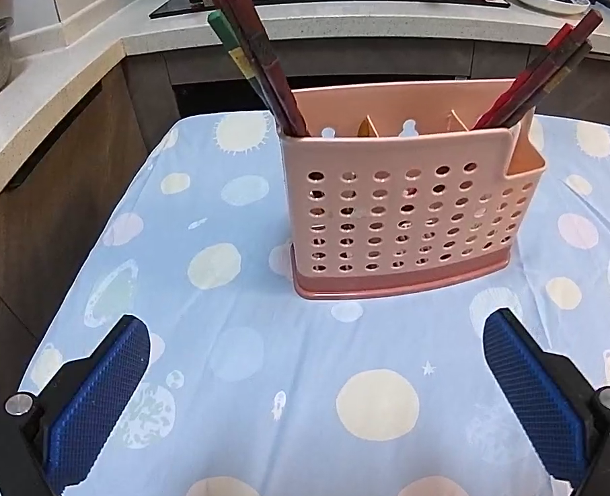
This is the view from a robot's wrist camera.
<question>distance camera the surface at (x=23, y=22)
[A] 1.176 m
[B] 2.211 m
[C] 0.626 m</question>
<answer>[C] 0.626 m</answer>
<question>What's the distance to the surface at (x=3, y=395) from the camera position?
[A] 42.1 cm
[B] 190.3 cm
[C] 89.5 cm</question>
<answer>[A] 42.1 cm</answer>
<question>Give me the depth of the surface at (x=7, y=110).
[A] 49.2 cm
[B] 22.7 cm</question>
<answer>[A] 49.2 cm</answer>
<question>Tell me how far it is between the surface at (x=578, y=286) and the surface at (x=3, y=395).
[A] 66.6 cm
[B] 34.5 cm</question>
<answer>[A] 66.6 cm</answer>
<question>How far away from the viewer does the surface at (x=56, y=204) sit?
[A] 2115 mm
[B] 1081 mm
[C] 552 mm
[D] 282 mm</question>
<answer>[C] 552 mm</answer>
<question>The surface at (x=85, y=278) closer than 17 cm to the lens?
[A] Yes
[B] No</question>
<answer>[B] No</answer>
